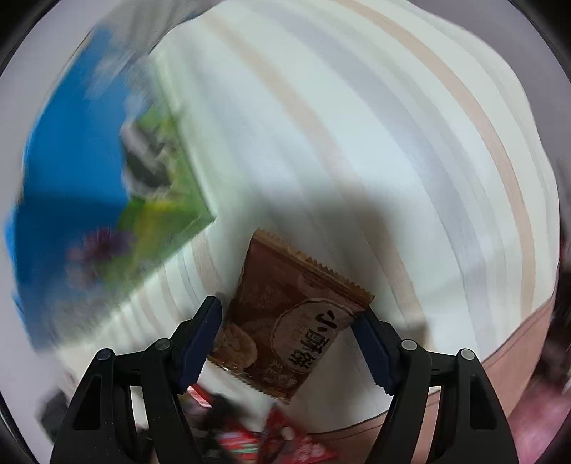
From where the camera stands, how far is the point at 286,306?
0.320 feet

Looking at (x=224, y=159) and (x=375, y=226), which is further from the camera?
(x=224, y=159)

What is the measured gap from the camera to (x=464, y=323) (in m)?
0.08

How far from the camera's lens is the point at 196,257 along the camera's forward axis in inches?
4.69

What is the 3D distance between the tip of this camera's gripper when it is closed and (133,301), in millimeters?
125

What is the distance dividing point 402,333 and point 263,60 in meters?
0.17

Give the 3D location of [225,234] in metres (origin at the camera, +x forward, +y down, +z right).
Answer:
(0.113, -0.004, -0.031)

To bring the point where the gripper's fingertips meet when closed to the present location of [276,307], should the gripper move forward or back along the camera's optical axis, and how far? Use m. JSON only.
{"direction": "back", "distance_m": 0.030}

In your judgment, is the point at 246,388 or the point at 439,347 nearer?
the point at 439,347

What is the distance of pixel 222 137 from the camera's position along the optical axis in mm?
111

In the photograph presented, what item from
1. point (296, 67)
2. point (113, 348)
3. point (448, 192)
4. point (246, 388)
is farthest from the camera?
point (113, 348)

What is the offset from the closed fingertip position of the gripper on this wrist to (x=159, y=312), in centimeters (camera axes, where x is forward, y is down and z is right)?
(0.6, 1.5, -9.2)

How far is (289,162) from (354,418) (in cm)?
14.9

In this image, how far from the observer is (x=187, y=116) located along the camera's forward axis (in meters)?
0.12

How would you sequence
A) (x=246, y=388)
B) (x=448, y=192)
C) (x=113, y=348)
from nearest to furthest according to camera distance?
1. (x=448, y=192)
2. (x=246, y=388)
3. (x=113, y=348)

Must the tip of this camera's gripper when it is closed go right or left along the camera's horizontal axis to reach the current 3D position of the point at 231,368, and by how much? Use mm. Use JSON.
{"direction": "left", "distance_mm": 32}

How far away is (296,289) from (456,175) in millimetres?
92

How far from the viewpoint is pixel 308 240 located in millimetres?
99

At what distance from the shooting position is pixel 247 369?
10.9 centimetres

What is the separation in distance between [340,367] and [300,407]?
0.139 ft

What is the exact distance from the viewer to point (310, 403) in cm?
10.6

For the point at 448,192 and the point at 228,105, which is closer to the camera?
the point at 448,192

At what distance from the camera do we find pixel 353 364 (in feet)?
0.32

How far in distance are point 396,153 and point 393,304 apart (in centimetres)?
6.8

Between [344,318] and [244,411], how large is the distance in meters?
0.11

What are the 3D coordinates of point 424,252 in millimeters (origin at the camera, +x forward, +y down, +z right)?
(81, 5, 60)

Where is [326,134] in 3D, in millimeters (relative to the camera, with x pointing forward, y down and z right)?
(94, -51, 20)
